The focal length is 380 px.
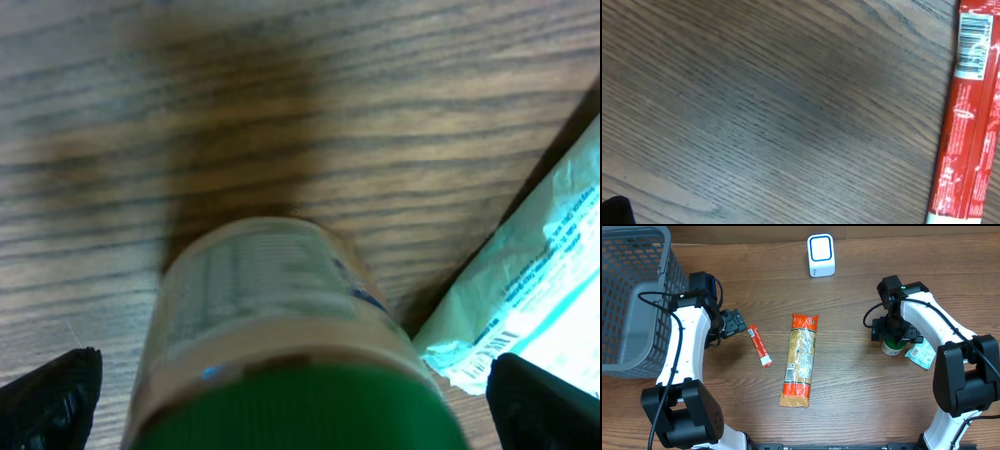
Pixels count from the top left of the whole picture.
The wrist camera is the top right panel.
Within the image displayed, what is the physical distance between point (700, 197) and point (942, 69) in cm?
16.4

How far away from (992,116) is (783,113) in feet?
0.37

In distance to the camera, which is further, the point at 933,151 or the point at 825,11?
the point at 933,151

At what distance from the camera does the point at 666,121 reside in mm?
226

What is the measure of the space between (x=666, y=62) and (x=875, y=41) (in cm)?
11.5

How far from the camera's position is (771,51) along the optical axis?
203mm

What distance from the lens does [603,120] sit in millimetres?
230

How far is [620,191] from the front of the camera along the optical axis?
0.815 feet

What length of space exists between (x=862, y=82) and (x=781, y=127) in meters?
0.05

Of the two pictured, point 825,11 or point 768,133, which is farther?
point 768,133

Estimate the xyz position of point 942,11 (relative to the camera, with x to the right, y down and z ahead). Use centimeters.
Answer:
(7.2, -5.2, 18.5)

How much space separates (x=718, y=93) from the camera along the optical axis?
216 mm

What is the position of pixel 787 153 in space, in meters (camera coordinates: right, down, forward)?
(-0.008, 0.024, 0.225)

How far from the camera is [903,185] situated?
22.4cm

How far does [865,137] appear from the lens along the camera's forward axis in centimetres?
21.5

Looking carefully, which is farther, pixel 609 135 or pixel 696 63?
pixel 609 135

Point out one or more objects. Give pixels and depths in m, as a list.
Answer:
- red sachet [978,125]: 0.197 m

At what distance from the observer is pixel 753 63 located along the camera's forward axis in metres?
0.21
